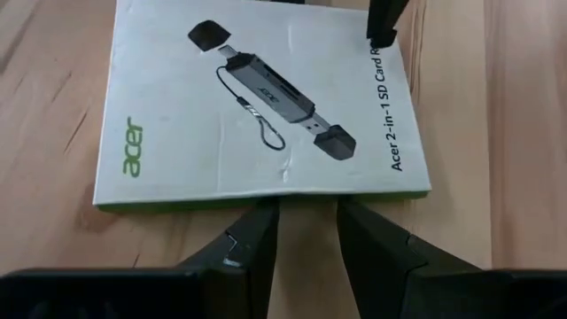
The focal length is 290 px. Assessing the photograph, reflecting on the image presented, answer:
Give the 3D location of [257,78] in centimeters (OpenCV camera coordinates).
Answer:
(-1.0, -2.9, 10.0)

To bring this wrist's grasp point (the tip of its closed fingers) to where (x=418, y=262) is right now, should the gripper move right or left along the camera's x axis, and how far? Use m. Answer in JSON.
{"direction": "right", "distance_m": 0.018}

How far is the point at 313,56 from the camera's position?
0.105 metres

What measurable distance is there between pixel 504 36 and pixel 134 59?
150mm

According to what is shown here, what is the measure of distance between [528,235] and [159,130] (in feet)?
0.408

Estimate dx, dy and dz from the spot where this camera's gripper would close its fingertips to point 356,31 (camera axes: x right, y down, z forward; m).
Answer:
(0.017, -0.069, 0.000)

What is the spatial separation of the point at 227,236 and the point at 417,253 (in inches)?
1.80

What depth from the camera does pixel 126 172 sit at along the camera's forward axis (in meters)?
0.081

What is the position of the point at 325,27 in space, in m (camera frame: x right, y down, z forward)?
(0.015, -0.051, 0.108)

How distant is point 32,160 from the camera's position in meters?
0.084

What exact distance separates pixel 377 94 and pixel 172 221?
8.1cm

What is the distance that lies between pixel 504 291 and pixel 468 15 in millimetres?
131

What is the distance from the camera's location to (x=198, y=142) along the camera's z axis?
0.090 m

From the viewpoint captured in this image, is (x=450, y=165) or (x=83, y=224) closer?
(x=83, y=224)

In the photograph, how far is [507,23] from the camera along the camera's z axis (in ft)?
0.416

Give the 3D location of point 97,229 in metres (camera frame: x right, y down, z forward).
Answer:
(-0.054, 0.019, 0.081)

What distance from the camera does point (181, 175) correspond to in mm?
85

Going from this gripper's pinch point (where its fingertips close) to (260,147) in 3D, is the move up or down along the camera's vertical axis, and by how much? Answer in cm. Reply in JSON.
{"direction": "up", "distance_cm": 2.4}

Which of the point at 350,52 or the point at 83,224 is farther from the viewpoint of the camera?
the point at 350,52

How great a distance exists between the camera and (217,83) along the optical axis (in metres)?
0.097

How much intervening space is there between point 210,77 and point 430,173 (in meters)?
0.083

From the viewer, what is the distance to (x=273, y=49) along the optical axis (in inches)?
4.09

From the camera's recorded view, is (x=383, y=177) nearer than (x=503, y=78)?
Yes

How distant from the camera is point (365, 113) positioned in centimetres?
10.0

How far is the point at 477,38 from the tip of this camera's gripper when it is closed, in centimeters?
10.3
